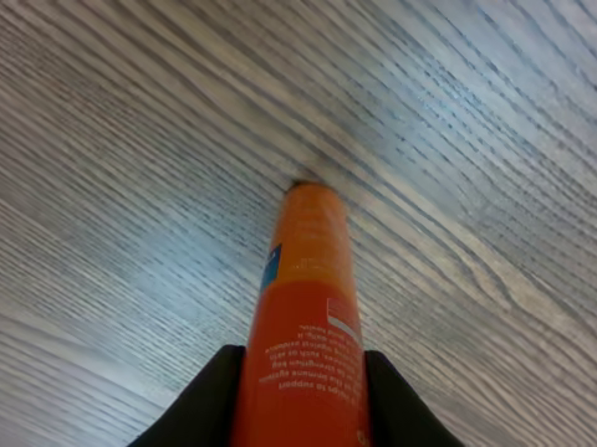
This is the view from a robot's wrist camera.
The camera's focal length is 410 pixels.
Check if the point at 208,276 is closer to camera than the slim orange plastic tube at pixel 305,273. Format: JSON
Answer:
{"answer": false}
